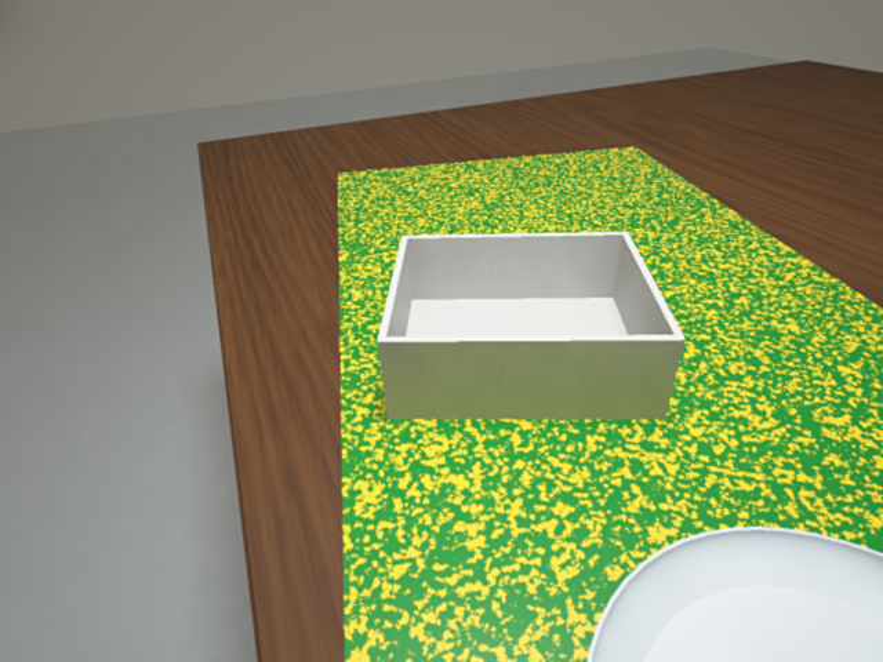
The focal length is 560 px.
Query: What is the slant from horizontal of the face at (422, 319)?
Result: around 0 degrees
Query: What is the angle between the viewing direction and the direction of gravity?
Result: around 56 degrees
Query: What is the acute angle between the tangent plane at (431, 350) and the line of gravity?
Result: around 0 degrees
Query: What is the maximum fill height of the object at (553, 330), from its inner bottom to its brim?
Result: around 4.6 centimeters
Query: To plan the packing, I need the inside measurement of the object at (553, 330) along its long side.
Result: around 13.4 centimeters
